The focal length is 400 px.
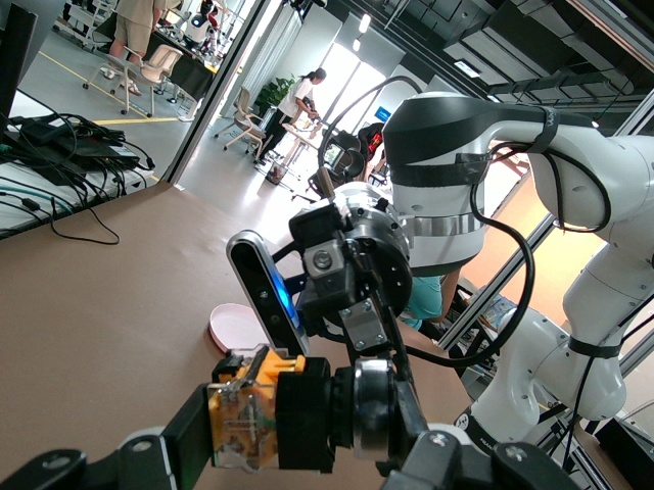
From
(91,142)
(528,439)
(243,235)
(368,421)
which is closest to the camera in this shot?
(368,421)

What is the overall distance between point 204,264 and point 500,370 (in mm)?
752

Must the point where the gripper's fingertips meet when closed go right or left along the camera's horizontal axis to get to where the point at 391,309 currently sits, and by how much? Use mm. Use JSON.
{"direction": "right", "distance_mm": 58}

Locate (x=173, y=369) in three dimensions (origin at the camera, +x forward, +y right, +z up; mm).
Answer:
(666, -266, -203)

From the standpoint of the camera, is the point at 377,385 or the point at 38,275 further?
the point at 38,275

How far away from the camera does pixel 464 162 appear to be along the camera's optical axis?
377mm

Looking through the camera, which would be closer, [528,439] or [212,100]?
[528,439]

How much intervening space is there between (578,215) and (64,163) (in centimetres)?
107.2

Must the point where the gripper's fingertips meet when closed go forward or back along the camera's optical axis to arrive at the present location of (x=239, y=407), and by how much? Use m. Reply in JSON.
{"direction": "back", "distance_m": 0.024}

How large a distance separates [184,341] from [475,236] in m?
0.570

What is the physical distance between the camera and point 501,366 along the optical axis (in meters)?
0.864

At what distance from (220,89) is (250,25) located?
21.1cm

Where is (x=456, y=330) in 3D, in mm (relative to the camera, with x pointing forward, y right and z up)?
(1620, 516, -332)

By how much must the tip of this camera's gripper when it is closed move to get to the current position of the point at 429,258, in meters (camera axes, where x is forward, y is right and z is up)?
(0.253, 0.115, 0.052)

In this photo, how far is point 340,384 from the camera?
0.145 m

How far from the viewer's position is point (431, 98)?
38.0 centimetres

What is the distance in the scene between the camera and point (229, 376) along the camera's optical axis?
15.3 cm

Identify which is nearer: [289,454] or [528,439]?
[289,454]

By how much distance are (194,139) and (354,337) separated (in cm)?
118.7

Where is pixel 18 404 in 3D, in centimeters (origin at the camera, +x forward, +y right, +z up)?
(48.0, -38.1, -19.0)

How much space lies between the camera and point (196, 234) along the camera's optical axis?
45.41 inches

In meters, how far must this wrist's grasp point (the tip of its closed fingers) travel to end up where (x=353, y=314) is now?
0.121

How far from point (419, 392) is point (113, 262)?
0.859 metres

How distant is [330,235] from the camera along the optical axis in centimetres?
28.2

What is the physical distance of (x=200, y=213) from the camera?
4.245 feet

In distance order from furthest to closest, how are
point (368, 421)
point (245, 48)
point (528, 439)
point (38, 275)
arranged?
point (245, 48) > point (528, 439) > point (38, 275) > point (368, 421)

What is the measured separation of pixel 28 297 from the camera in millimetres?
621
